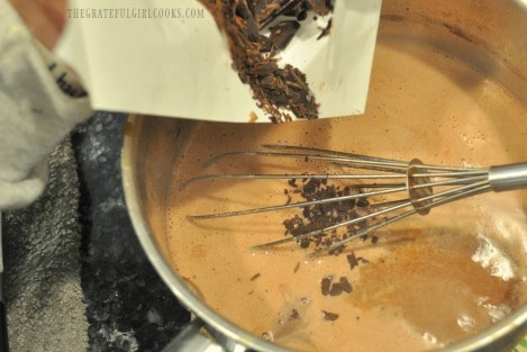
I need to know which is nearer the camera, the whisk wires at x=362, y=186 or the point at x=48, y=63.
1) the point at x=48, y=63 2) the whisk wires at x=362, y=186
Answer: 1
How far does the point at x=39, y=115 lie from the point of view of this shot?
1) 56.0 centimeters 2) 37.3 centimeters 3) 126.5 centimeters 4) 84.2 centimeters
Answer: 2
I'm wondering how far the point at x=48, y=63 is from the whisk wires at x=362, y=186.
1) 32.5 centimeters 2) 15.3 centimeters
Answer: 2
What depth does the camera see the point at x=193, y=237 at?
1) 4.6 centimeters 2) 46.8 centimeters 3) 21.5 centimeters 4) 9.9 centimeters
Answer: 2
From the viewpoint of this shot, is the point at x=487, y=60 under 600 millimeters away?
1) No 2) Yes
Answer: 2
